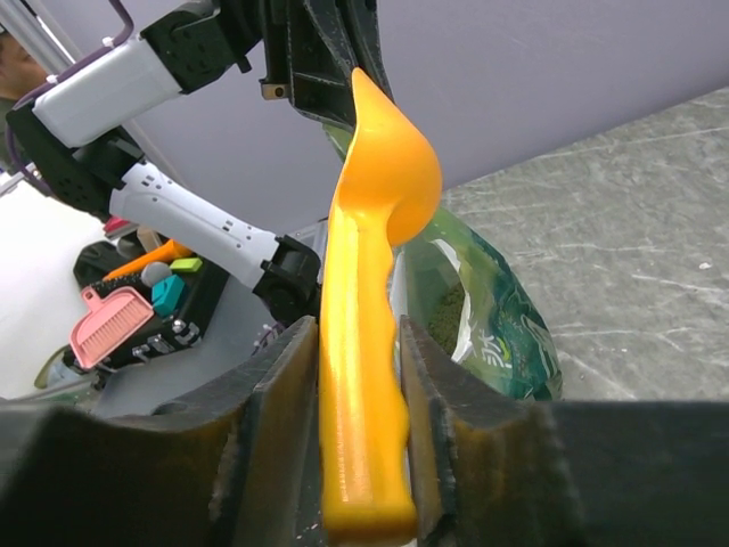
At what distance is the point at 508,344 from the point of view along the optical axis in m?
0.360

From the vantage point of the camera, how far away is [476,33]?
0.666 m

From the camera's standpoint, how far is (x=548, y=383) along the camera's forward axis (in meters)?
0.369

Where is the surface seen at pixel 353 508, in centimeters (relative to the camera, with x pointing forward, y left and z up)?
(9.5, 0.4, -5.1)

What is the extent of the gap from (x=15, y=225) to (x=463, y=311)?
2.671 m

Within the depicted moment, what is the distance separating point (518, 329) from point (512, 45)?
49.6 cm

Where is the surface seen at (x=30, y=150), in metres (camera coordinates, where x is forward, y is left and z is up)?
(0.460, 0.357, 0.125)

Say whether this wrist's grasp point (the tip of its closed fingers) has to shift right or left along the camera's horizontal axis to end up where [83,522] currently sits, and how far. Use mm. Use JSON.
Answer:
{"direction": "left", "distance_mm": 20}

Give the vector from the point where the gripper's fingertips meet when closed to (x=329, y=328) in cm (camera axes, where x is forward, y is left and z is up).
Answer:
(-1.7, 0.7, 0.1)

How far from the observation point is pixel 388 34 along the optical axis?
66.8 centimetres

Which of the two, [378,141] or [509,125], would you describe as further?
[509,125]

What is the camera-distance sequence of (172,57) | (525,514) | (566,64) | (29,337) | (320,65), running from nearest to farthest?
(525,514)
(320,65)
(172,57)
(566,64)
(29,337)

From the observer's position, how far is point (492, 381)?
324 mm

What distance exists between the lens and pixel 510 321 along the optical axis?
39.5 cm

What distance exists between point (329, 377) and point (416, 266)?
0.208 meters

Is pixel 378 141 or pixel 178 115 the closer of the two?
pixel 378 141

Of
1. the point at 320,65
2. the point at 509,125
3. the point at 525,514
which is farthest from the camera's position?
the point at 509,125

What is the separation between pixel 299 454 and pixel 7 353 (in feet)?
8.205

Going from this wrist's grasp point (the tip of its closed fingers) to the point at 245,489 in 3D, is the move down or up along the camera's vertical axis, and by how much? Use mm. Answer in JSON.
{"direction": "down", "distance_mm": 17}

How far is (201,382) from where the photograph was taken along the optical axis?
27.57 inches

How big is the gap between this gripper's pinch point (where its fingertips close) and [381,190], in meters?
0.055

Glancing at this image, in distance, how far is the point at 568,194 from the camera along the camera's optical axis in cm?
64.9

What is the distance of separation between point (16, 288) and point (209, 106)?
203.7cm

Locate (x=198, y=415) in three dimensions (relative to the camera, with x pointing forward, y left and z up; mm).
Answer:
(69, 27, -22)

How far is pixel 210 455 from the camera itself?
2.25 inches

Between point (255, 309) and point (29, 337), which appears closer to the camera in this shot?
point (255, 309)

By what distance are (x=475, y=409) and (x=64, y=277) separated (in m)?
2.834
